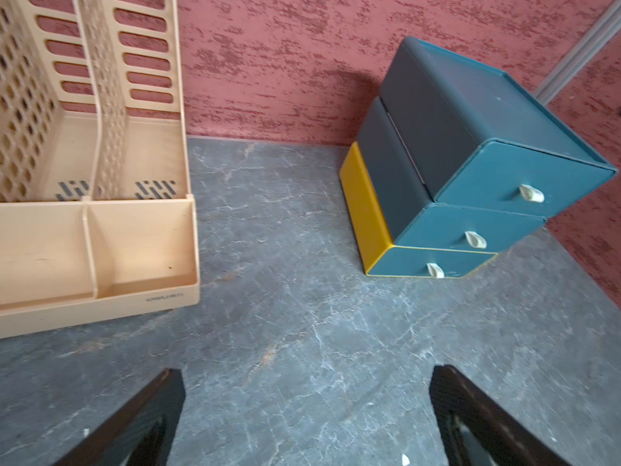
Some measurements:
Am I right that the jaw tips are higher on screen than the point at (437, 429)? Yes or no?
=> yes
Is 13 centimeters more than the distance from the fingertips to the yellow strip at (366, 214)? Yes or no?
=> no
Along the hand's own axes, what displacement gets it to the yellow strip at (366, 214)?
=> 8.6 centimeters right, then 6.5 centimeters down, then 29.1 centimeters forward
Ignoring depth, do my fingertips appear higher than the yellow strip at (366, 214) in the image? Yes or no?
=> no
